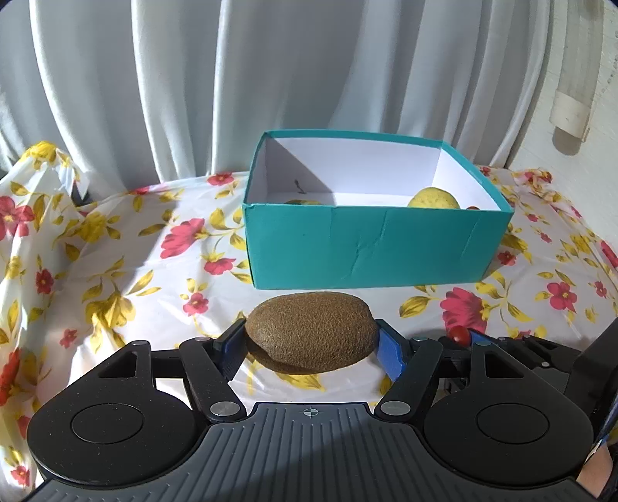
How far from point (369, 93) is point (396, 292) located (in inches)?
14.00

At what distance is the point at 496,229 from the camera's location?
26.7 centimetres

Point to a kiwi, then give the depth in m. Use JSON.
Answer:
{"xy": [311, 331], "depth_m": 0.118}

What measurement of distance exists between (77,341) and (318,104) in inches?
19.64

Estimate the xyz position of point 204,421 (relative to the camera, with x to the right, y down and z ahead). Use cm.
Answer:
(-2.6, 4.1, 5.9)

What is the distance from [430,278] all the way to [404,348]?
9.39 inches

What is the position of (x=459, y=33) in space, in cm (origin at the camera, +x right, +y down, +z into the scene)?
(27.7, -40.7, 35.6)

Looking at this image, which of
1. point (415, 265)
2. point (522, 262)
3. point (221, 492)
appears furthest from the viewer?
point (522, 262)

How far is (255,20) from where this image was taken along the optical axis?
0.995 ft

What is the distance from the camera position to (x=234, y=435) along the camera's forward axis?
52 mm

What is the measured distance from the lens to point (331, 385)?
0.234m

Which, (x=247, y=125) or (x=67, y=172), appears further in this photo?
(x=247, y=125)

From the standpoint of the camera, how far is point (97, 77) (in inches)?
12.03

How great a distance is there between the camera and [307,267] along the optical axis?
0.292 meters

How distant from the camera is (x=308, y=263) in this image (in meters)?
0.287

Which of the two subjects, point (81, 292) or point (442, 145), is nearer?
point (81, 292)

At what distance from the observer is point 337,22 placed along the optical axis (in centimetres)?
34.8

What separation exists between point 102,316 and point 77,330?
0.041m
